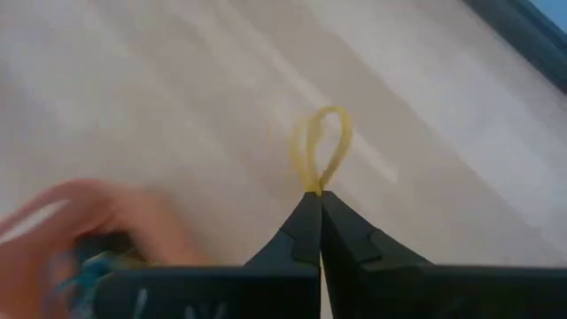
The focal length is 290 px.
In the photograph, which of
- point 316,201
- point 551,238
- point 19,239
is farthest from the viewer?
point 551,238

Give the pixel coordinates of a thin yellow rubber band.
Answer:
(322, 151)

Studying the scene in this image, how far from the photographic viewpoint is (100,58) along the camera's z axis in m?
0.260

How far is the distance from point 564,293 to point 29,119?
13.86 inches

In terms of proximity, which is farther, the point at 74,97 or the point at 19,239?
the point at 74,97

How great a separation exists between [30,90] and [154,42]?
0.124 meters

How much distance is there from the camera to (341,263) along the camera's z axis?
0.073 metres

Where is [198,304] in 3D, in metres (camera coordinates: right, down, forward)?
(-0.010, 0.018, 0.036)

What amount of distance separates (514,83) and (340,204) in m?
0.242

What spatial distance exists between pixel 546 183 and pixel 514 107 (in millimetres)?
68

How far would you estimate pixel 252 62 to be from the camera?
25.2 centimetres

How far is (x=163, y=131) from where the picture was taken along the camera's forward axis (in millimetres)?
254

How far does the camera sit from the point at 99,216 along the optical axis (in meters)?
0.229

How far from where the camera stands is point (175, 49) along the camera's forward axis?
0.256m

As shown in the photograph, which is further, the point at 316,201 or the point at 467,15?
the point at 467,15

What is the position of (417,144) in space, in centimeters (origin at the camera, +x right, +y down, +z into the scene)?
(11.5, -1.2, 24.2)

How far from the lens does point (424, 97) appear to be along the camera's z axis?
0.243 meters

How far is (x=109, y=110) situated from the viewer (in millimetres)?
257
